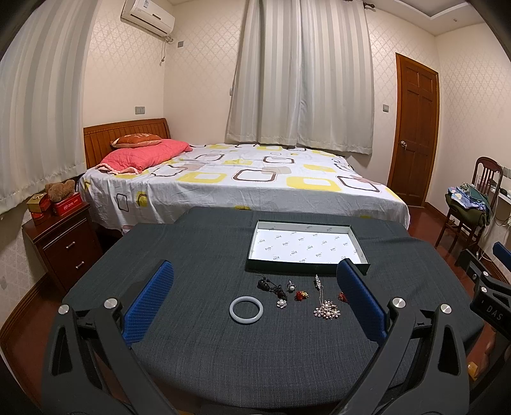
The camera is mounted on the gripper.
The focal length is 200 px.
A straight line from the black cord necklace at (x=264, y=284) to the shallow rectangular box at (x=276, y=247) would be sixteen centimetres long.
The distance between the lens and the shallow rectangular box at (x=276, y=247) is fifty-eight centimetres.
